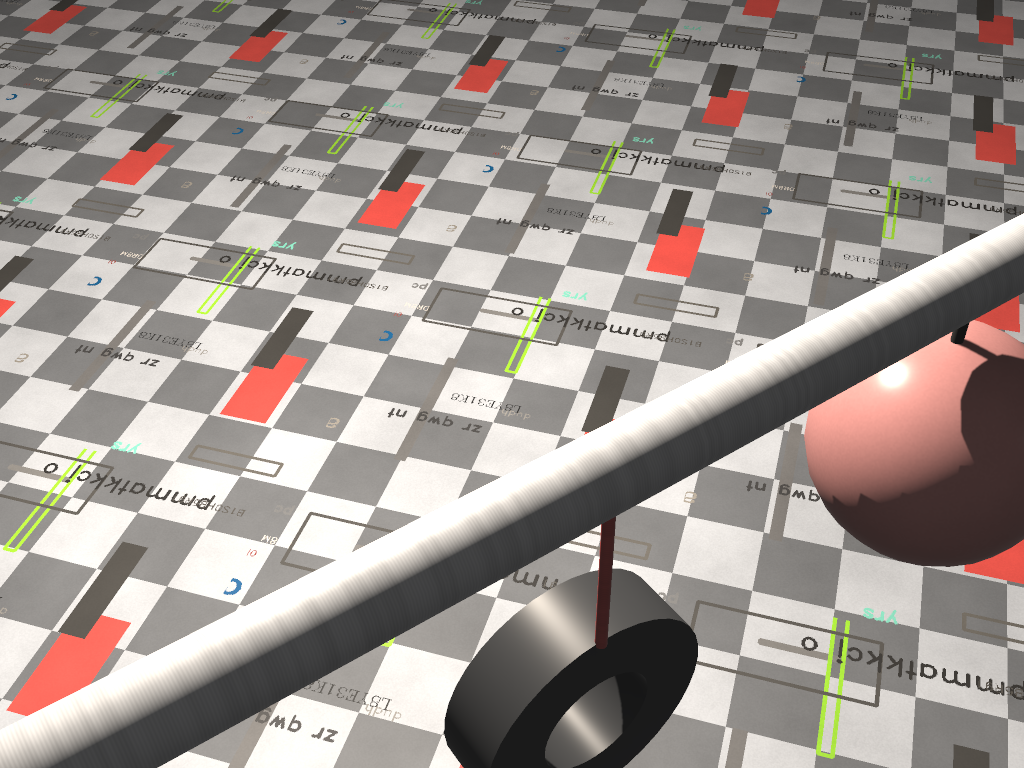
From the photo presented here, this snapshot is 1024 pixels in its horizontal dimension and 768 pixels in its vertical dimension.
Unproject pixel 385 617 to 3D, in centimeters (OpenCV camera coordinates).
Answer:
(-2.2, 4.0, 20.5)

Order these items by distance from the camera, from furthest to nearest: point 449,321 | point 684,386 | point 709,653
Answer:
point 449,321 → point 709,653 → point 684,386

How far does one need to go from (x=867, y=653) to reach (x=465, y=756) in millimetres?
248

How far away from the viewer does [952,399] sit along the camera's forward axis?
28.5cm

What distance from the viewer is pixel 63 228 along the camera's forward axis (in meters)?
0.716

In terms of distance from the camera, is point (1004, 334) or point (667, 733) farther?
point (667, 733)

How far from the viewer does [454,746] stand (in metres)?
0.290

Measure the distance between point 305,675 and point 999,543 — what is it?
0.183 m

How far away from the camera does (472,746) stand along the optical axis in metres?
0.281

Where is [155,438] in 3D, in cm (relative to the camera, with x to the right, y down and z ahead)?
(-17.3, 2.6, 57.7)

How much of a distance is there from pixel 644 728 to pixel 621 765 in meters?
0.013

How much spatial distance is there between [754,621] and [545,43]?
54.4 centimetres

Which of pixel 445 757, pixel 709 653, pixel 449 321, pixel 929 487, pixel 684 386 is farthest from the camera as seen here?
pixel 449 321

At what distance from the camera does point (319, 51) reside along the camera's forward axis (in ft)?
2.921

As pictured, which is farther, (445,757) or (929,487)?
(445,757)

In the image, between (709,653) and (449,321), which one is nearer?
(709,653)

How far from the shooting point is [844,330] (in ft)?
0.835

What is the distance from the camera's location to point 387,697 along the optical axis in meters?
0.465

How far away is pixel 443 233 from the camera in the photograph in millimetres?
707

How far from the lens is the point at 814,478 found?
31.7 centimetres

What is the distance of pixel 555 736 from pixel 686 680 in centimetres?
3.7

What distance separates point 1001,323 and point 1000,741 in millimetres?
264

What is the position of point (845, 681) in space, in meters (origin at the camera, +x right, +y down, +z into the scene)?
(0.131, 0.117, 0.468)
